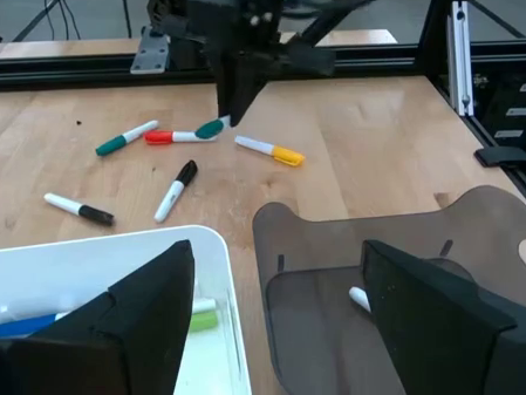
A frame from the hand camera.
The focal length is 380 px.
Aligning the TCP with the green marker near (125, 137) requires a shift to the left.
With respect to the gripper tips, the lateral displacement of the yellow marker near (285, 155) is 4.0 cm to the right.
Seen from the camera, the yellow marker near (285, 155) lies at a depth of 42.5 cm.
In camera coordinates, the green marker near (125, 137) has a depth of 45.8 cm.
